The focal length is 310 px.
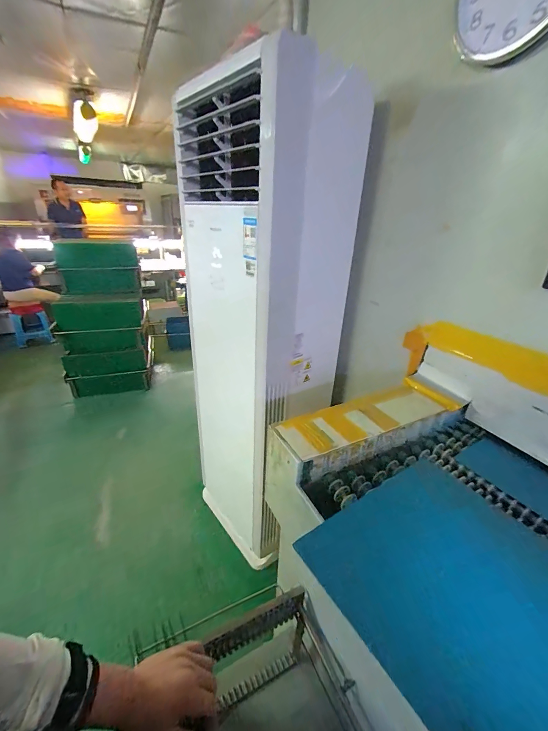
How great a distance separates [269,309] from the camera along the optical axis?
99.0 cm

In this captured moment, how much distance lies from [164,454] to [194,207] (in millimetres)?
1570

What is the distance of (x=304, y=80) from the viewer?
0.76m

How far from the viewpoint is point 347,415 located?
80.1cm

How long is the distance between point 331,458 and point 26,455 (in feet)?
7.08

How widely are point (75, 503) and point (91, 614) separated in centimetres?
63.7

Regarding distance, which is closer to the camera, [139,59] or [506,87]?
[506,87]

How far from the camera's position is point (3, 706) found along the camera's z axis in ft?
1.05

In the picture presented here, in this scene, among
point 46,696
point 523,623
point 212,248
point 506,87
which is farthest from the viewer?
point 212,248

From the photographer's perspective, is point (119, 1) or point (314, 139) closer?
point (314, 139)

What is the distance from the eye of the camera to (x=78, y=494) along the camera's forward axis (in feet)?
6.00

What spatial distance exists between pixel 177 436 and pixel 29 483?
0.88 meters

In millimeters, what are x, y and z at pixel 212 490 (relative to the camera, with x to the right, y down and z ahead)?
(-356, 724, 1775)

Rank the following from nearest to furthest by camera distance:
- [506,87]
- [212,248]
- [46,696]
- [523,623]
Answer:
[46,696] → [523,623] → [506,87] → [212,248]

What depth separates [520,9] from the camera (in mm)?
647

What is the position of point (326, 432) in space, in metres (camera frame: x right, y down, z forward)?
(0.130, 0.165, 0.756)

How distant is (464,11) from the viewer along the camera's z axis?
726 millimetres

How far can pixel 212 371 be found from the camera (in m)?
1.71

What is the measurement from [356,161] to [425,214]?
272mm

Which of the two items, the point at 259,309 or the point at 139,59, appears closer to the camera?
the point at 259,309

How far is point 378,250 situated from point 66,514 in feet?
6.81

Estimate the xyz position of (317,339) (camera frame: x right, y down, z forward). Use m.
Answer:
(0.167, -0.098, 1.179)

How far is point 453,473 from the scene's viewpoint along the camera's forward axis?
751 mm
